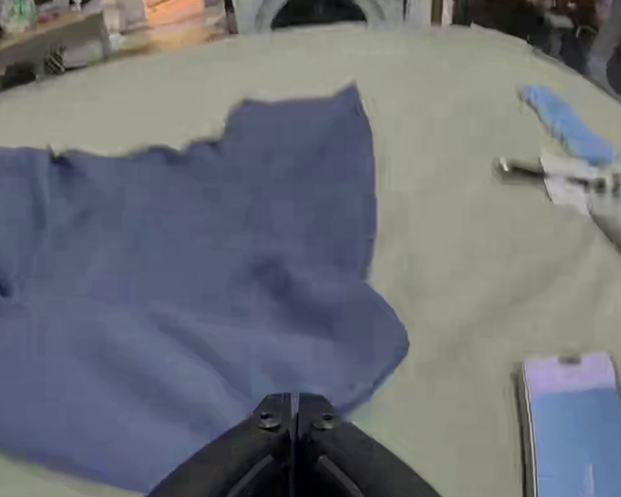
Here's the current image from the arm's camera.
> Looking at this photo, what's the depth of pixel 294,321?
~21.9 centimeters
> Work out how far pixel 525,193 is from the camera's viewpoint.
~30.1 centimeters
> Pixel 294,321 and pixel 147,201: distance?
~18.8 centimeters
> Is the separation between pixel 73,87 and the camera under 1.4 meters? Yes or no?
yes
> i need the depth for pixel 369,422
~17.9 centimeters
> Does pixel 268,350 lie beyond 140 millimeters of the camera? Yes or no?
yes
